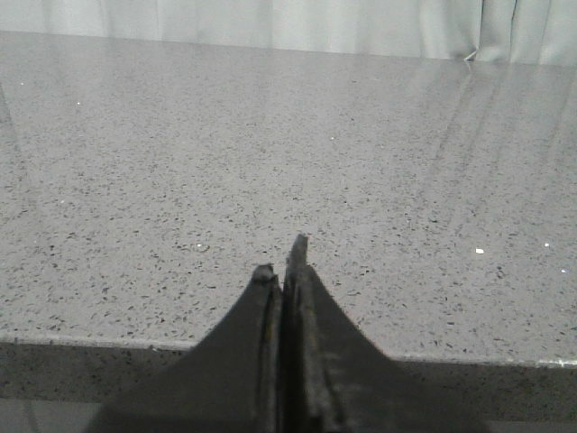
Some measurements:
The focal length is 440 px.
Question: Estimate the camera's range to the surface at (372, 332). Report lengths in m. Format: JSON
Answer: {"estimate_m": 0.198}

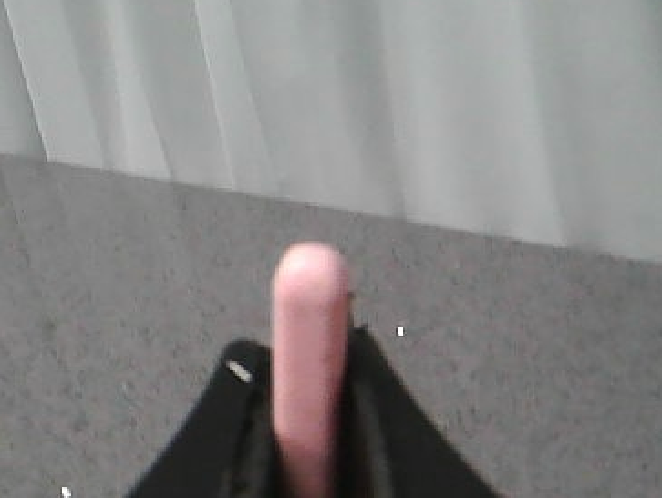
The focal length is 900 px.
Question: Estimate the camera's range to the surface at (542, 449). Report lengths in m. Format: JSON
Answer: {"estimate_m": 0.490}

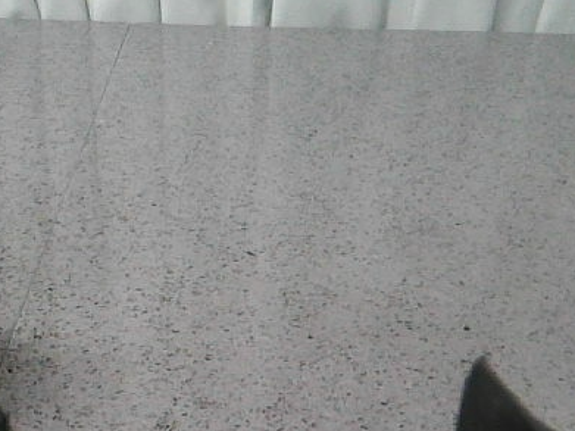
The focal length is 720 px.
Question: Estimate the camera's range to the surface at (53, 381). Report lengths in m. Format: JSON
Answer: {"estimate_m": 0.338}

